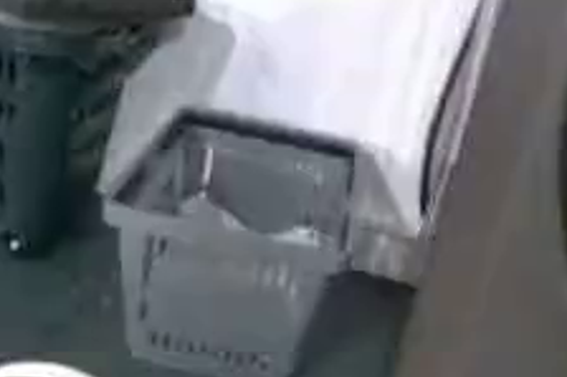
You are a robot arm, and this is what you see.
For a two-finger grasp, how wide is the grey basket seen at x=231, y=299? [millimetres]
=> 269 mm
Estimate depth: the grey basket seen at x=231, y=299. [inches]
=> 39.3 in
